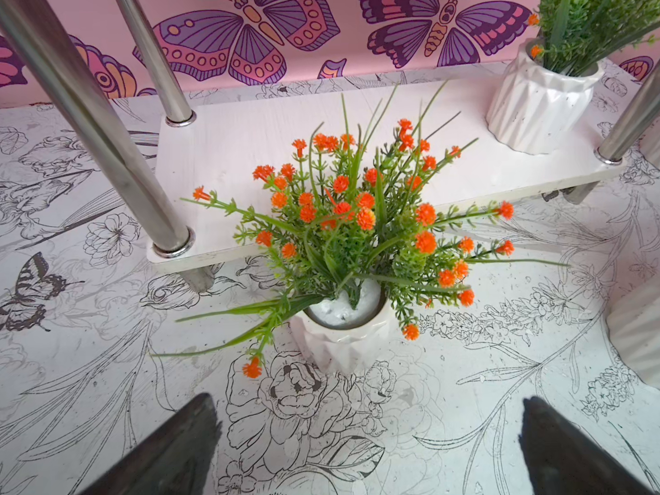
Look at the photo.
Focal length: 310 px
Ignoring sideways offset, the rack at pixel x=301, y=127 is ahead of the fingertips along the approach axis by 11.9 inches.
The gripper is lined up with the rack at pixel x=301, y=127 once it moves 3.1 inches left and 1.4 inches up.
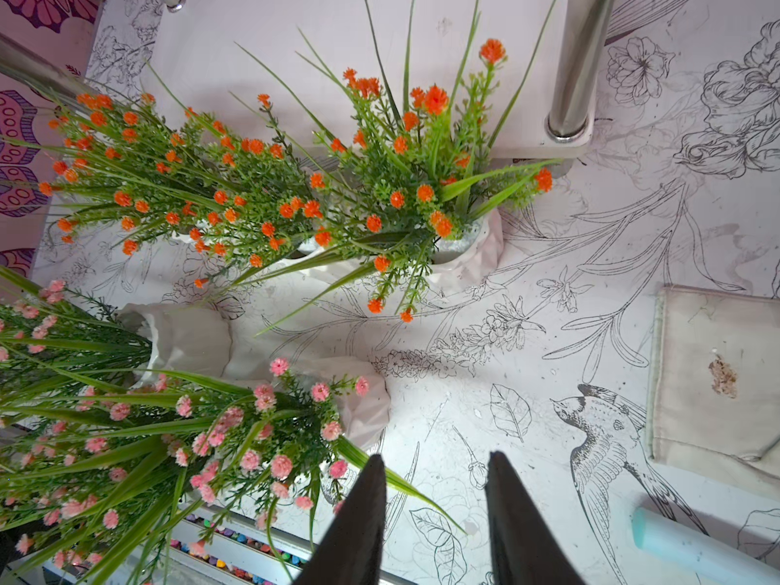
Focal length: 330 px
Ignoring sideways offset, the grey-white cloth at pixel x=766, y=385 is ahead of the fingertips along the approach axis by 5.0 inches.
